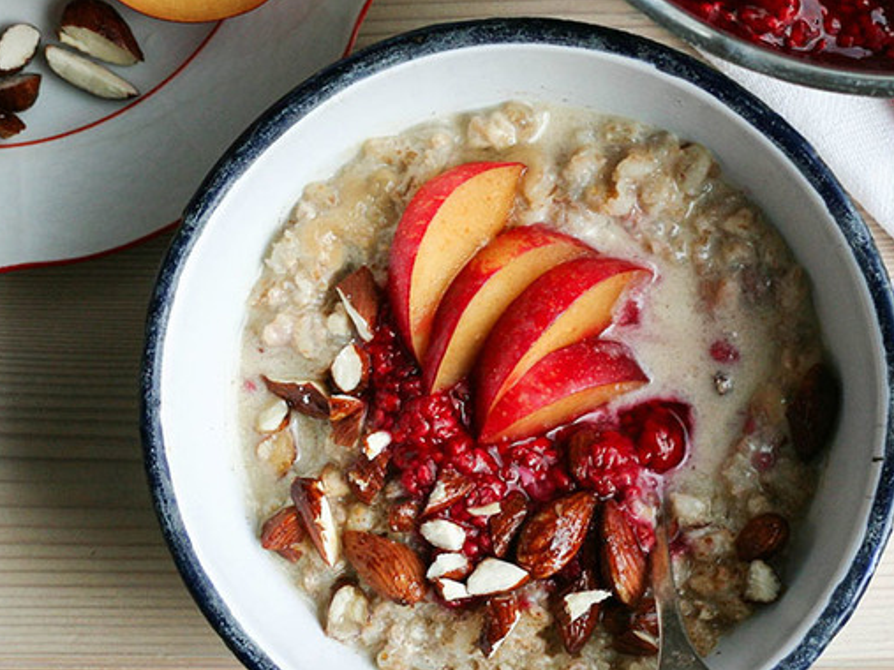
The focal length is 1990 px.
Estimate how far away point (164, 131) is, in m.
0.483
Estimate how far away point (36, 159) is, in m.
0.485
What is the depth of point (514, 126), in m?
0.445
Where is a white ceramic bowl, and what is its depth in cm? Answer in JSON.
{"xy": [217, 332], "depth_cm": 44.6}
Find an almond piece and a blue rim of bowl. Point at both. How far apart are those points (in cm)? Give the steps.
Almond piece: pixel (621, 554), depth: about 43.3 cm
Blue rim of bowl: pixel (559, 39), depth: about 42.3 cm
Offset in the image plane: about 11.2 cm
Depth offset = 43.3 - 42.3 = 1.0 cm
Straight-line distance = sqrt(offset in the image plane^2 + depth offset^2) = sqrt(11.2^2 + 1.0^2) = 11.2 cm
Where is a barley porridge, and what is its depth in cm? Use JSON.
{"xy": [528, 399], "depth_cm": 43.2}
